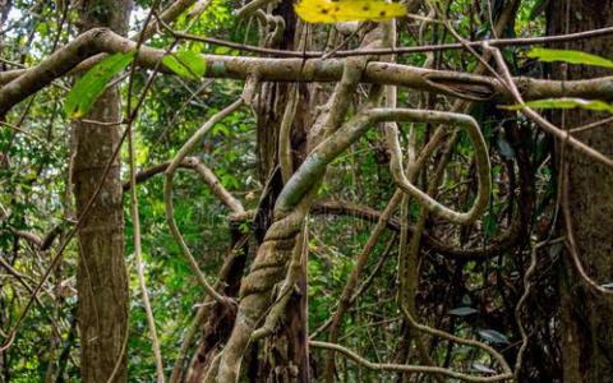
Let me know the depth of the sunlit leaf at (x=95, y=84).
It's 1.92 metres away.

How far away does pixel (x=582, y=19) sit from the point where this was shot?
It's roughly 2.75 metres from the lens.

distance from pixel (x=575, y=166) to the sunlit leaf at (x=95, y=84)?
Around 1.25 metres, point to point.

